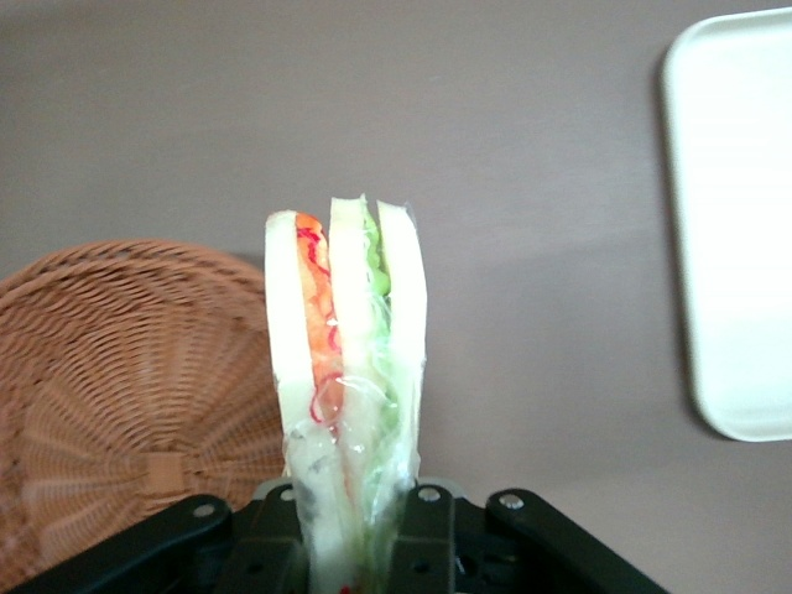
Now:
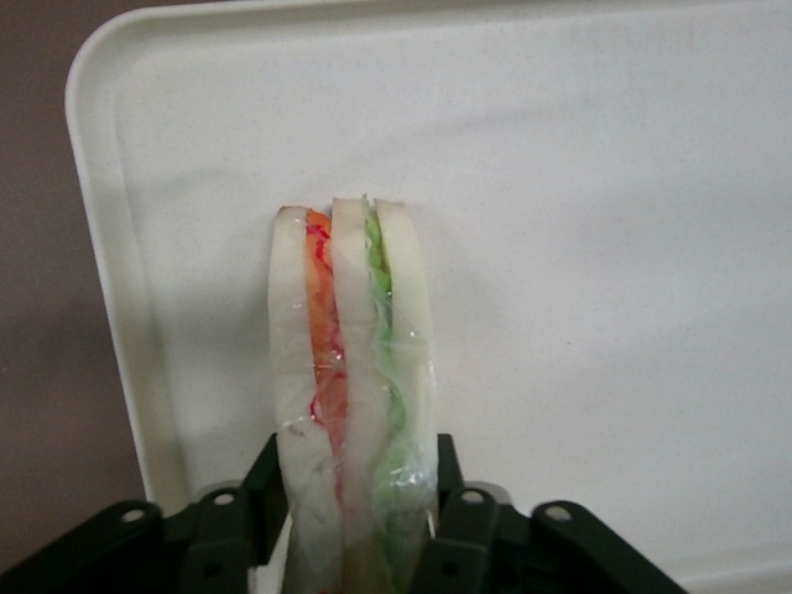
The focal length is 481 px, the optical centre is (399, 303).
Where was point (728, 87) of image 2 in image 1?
out of view
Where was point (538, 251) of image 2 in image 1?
out of view
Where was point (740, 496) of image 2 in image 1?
out of view
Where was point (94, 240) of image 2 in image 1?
[673, 139]
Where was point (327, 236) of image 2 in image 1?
moved
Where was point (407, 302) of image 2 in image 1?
moved
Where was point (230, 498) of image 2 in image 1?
on the gripper
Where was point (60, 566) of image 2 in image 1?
on the gripper
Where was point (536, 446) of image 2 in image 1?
out of view
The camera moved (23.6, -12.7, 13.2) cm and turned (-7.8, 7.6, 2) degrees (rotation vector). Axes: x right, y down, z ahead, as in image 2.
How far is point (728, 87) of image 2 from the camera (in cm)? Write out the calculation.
Match in image 1: out of view, so can't triangulate
Depth ≈ 19.0 cm
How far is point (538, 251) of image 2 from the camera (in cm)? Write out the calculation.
Match in image 1: out of view, so can't triangulate
Depth ≈ 19.3 cm
